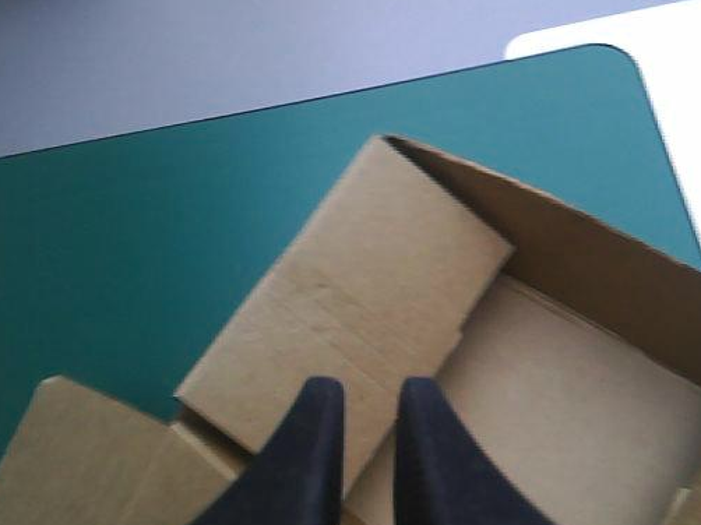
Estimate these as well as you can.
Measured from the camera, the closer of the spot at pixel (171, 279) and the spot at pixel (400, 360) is the spot at pixel (400, 360).
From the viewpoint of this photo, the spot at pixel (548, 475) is 36.5 centimeters away.
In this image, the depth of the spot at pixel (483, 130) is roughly 46.6 centimeters.
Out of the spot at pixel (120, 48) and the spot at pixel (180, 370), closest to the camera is the spot at pixel (180, 370).
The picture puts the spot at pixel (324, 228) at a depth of 33.4 centimeters.
